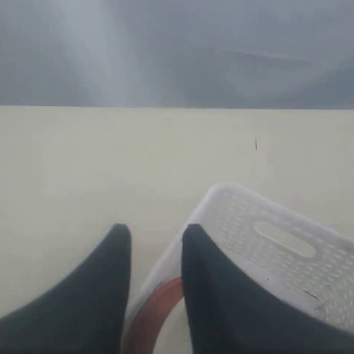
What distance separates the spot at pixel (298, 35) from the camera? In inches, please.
29.2 inches
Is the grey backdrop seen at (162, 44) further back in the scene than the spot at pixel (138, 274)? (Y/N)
Y
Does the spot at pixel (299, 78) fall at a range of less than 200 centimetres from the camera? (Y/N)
Y
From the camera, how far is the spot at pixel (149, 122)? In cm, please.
49.4 centimetres
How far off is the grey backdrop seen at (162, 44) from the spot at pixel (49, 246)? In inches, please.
19.9 inches
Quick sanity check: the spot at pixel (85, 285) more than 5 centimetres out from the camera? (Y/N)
Y
